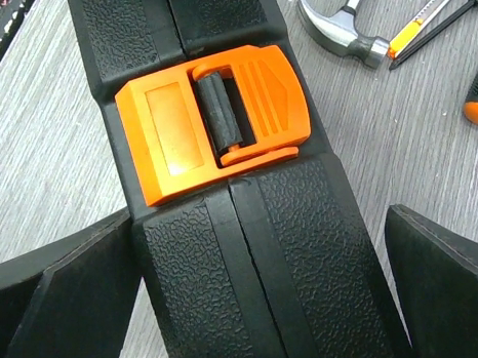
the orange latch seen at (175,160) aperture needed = 0.037 m.
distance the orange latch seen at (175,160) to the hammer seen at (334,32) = 0.196 m.
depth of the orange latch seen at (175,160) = 0.113 m.
